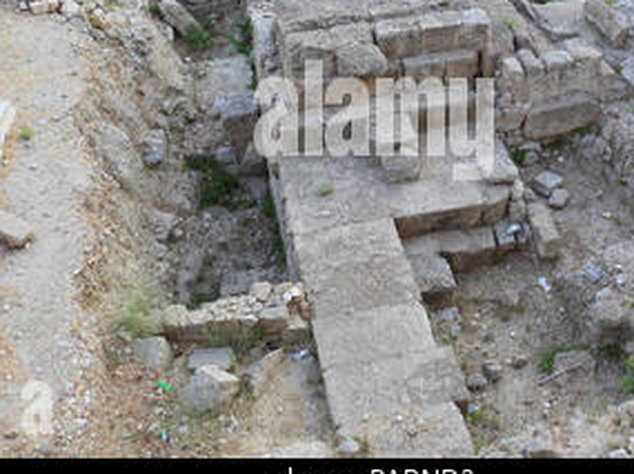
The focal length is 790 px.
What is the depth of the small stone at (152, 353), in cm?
592.4
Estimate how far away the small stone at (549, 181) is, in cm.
805.5
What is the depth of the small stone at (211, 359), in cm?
597.9
